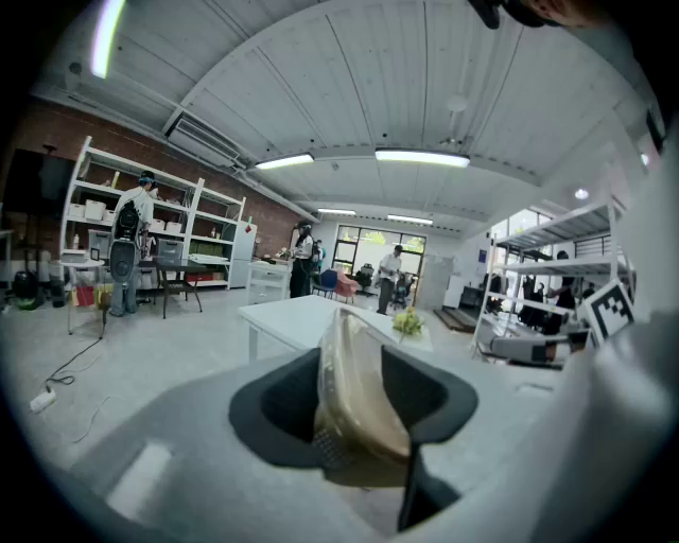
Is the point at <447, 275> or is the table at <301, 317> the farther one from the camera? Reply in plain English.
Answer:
My answer is the point at <447, 275>.
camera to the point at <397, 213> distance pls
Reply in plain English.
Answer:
About 14.0 ft from the camera.
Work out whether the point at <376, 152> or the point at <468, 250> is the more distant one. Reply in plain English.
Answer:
The point at <468, 250> is the farther one.
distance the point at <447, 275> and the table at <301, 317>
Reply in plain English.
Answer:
My estimate is 16.9 ft.
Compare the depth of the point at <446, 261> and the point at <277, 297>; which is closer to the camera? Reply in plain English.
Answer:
The point at <277, 297> is the nearer one.
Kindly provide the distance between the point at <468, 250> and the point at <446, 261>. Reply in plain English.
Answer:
Roughly 3.0 ft in a straight line.
